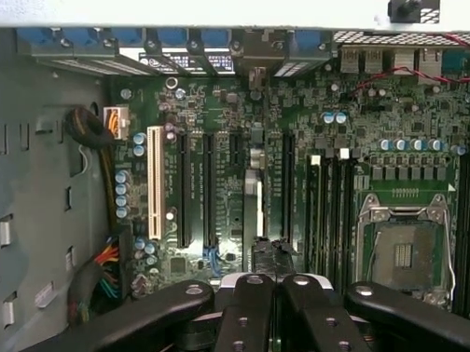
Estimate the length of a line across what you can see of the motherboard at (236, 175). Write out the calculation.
Physical size ≈ 27.4 cm
Edges: (116, 172), (461, 181)
Size in pixels = sqrt((461 - 116)^2 + (181 - 172)^2) = 345 px
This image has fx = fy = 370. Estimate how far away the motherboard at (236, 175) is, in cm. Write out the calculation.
Distance from the camera = focal length * physical size / size in pixels = 370 * 27.4 / 345 = 29.4 cm
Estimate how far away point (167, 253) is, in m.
0.292
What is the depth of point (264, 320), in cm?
8.5
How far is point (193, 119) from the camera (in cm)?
28.6
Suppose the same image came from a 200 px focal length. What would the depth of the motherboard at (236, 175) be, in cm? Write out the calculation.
Distance from the camera = focal length * physical size / size in pixels = 200 * 27.4 / 345 = 15.9 cm
